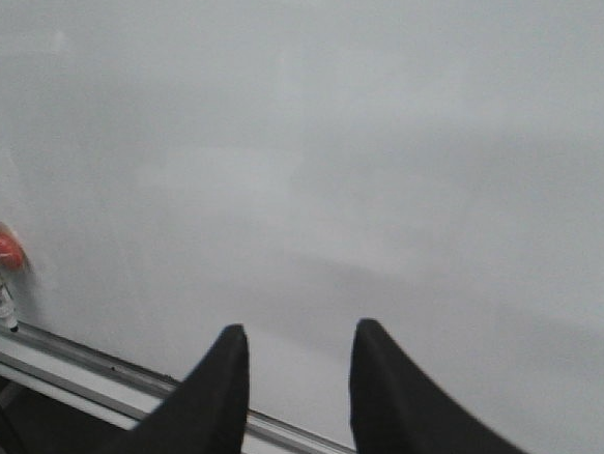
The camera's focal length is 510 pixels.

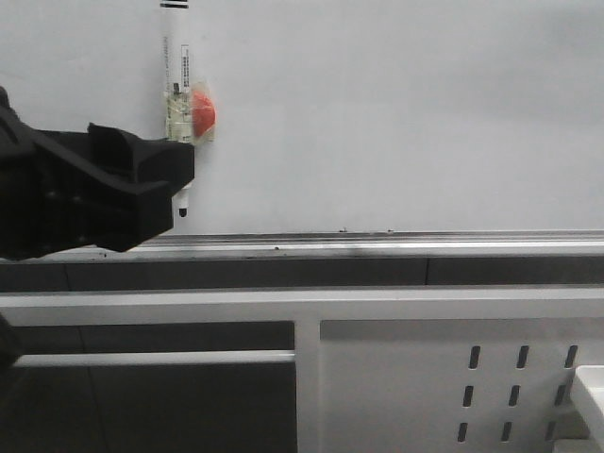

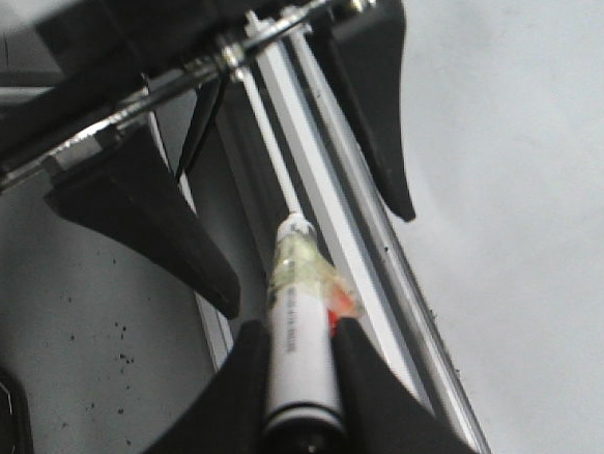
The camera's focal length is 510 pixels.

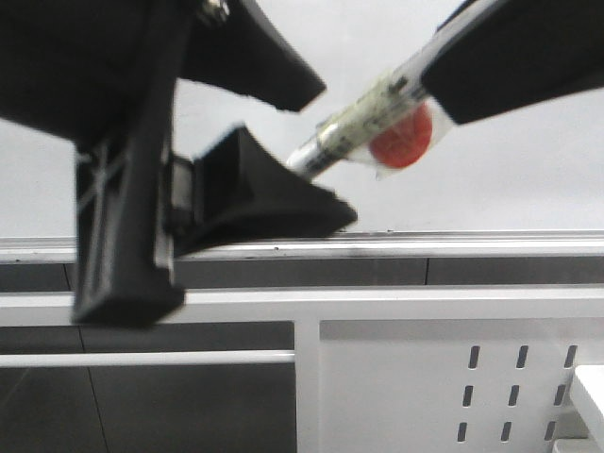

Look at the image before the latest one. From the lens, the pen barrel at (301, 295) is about 0.119m away.
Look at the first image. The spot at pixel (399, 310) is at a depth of 0.221m.
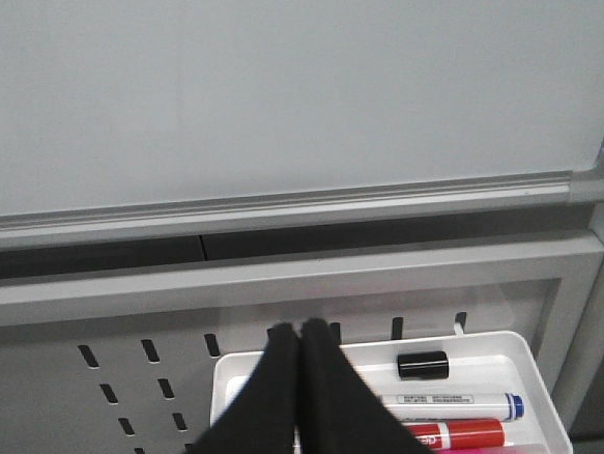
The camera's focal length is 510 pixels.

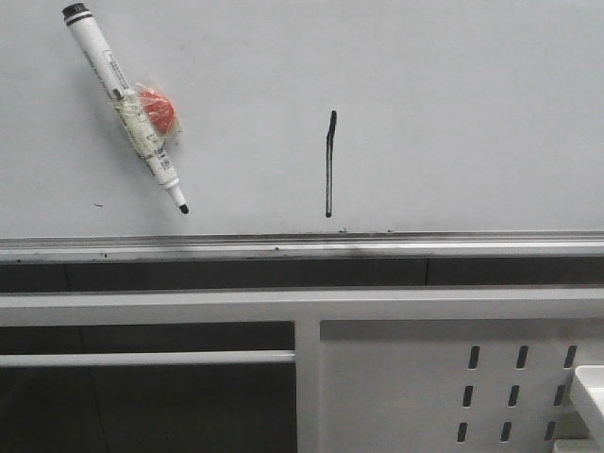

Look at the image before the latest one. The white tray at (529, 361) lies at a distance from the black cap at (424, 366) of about 0.074m.
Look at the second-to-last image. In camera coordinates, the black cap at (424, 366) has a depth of 0.363m.
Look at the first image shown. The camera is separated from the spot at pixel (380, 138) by 0.177m.
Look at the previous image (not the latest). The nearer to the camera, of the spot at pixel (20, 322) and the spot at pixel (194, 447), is the spot at pixel (194, 447).
